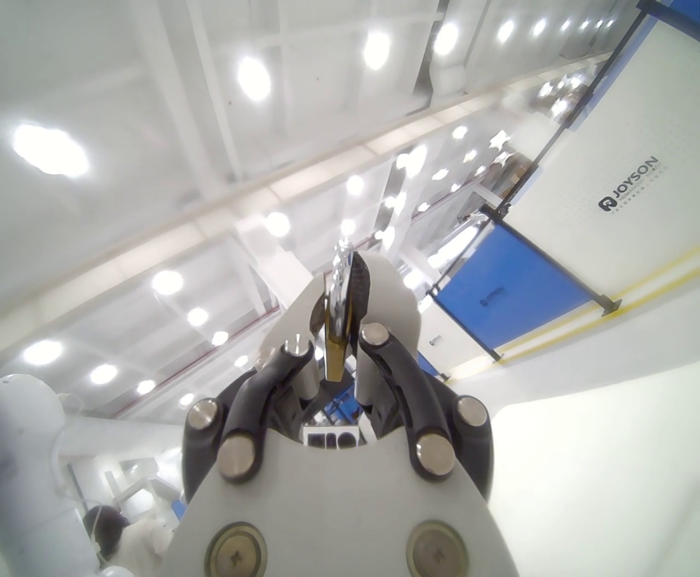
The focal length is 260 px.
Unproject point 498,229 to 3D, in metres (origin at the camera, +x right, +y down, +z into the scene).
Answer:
(1.389, -0.433, 2.261)

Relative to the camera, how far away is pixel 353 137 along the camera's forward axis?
352.0 centimetres

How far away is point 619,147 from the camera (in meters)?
1.366

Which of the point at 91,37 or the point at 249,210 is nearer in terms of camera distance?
the point at 91,37

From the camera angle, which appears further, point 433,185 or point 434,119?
point 433,185

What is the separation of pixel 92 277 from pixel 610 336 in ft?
13.185

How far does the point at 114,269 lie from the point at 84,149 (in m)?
0.992

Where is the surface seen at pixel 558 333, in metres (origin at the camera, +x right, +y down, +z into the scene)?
(1.953, 0.492, 2.246)

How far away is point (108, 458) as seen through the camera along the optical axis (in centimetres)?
364.9

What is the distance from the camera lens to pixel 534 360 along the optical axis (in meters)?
2.295

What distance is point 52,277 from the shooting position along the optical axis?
2.226 metres

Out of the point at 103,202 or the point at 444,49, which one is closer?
the point at 103,202

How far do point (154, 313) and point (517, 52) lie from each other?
6.793 meters

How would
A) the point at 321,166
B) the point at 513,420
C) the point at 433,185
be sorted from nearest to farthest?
1. the point at 513,420
2. the point at 321,166
3. the point at 433,185

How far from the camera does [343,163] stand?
3.106 meters

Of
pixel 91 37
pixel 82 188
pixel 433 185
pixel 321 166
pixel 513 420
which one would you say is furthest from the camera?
pixel 433 185

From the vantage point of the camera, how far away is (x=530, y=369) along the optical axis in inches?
87.14

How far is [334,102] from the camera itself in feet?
9.886

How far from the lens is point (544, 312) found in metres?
2.345

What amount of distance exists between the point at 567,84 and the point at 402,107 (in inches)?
152.98

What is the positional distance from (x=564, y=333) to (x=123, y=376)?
532.1cm

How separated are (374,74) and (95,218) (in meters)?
3.324

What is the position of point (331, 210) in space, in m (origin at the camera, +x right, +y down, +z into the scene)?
(-0.145, -1.011, 3.901)
